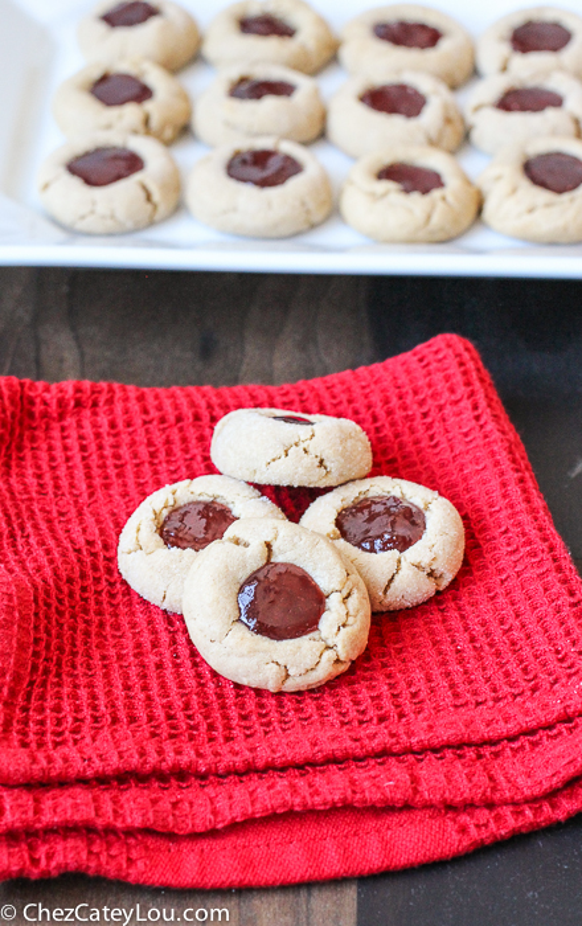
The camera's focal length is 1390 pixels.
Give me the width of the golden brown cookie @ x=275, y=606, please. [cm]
I'd say 5.0 cm.
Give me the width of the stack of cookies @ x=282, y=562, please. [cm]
I'd say 9.5 cm.
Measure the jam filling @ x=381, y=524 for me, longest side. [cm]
I'd say 2.5 cm.
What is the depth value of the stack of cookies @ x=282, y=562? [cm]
Its depth is about 37.4 cm.
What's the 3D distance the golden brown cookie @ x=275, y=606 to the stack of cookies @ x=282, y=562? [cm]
Roughly 1.2 cm in a straight line.
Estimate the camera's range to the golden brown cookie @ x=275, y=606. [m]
The golden brown cookie @ x=275, y=606 sits about 0.369 m away.
